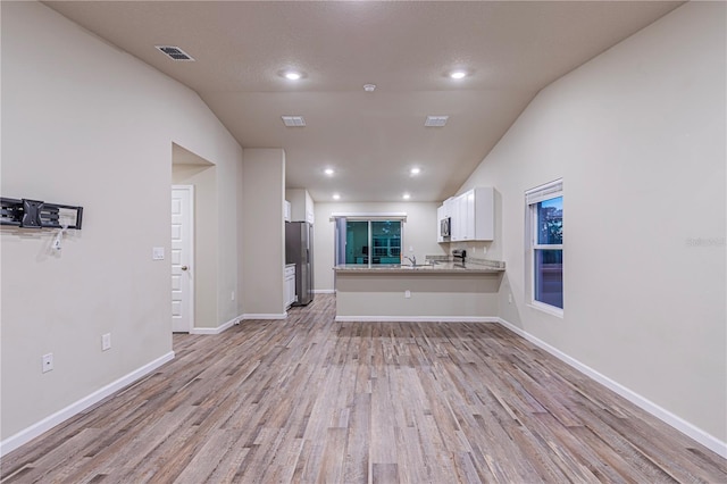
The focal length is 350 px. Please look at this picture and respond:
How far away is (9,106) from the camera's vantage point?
213 cm

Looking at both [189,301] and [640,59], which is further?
[189,301]

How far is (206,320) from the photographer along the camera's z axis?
15.8ft

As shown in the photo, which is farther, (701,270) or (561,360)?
(561,360)

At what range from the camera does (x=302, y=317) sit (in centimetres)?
599

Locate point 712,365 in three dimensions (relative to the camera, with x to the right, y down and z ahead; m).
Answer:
(2.13, 0.75, 2.15)

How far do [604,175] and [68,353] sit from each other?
4437 millimetres

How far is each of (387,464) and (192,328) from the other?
377 cm

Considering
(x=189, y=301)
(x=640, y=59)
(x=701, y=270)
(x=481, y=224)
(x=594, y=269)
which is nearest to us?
(x=701, y=270)

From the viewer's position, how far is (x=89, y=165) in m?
2.70

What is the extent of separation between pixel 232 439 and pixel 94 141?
2.45 metres

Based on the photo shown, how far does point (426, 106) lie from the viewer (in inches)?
179

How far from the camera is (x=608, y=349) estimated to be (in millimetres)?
3014

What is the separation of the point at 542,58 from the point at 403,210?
5980 mm

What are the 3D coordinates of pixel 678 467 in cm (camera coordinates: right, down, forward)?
(174, 125, 194)

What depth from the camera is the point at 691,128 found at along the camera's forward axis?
2.29m

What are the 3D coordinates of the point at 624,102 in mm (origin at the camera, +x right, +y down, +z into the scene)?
(2102, -1122, 2832)

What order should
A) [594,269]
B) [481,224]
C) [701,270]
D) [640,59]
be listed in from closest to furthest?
[701,270]
[640,59]
[594,269]
[481,224]

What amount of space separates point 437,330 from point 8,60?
4.94 metres

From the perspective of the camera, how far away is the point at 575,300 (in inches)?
137

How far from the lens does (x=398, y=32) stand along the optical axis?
287cm

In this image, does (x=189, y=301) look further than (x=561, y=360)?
Yes

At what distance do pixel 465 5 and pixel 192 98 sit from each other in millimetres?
3142
